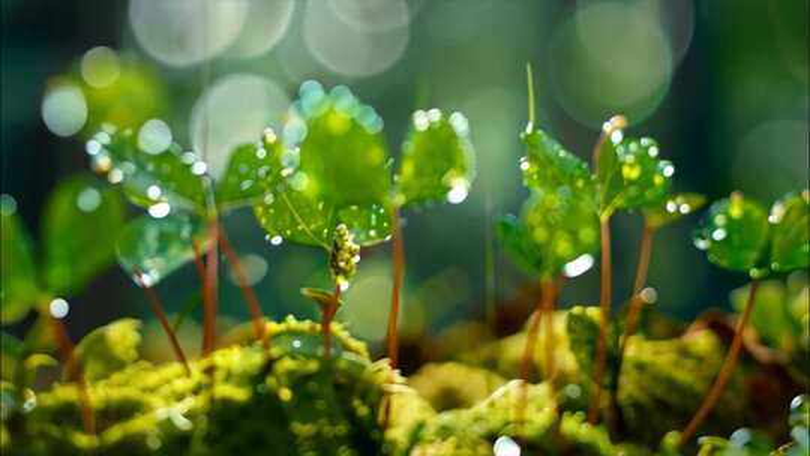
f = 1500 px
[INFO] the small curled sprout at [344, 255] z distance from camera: 17.9 centimeters
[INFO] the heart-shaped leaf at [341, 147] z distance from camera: 17.5 centimeters
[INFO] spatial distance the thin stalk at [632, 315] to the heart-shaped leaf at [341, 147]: 6.5 centimeters
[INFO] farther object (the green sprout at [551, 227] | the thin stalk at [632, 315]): the thin stalk
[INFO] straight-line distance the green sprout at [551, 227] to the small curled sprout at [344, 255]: 2.9 centimeters
